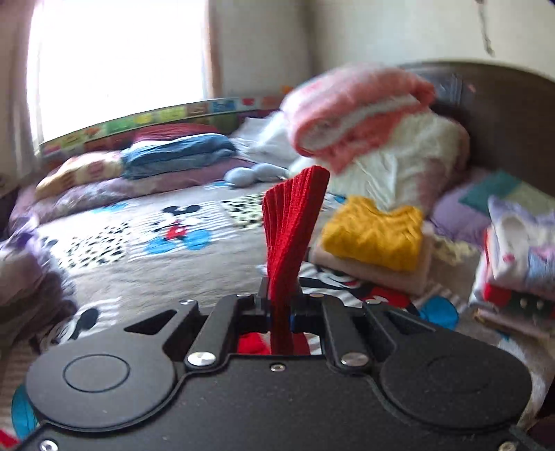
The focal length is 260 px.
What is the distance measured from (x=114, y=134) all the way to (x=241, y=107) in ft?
2.869

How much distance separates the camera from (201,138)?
4.135ft

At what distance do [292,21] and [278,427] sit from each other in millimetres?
2187

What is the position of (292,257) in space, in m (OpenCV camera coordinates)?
(0.006, 0.015, 0.112)

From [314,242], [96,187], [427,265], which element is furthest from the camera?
[96,187]

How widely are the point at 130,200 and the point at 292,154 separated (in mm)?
810

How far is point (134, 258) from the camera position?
60.1cm

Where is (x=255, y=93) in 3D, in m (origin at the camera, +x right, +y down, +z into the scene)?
(-0.169, -0.917, 1.659)

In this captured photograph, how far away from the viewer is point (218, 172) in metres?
1.225

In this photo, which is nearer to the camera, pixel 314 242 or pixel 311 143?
pixel 314 242

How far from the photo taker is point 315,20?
4.976 feet

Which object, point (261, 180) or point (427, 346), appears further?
point (261, 180)

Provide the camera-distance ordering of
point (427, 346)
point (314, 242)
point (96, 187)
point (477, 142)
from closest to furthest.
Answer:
point (427, 346) → point (314, 242) → point (477, 142) → point (96, 187)

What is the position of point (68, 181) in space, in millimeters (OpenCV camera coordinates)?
(-1126, -219, 1021)

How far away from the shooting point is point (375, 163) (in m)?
0.774

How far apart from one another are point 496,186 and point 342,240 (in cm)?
56.6

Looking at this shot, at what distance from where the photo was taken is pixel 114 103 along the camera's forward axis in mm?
1340

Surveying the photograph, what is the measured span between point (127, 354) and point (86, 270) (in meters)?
0.693

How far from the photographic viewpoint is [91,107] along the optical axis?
1268 millimetres

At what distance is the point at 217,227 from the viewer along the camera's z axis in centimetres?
74.0

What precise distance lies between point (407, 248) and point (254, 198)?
2.071 ft

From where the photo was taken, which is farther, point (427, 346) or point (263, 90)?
point (263, 90)

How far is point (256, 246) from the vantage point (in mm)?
626
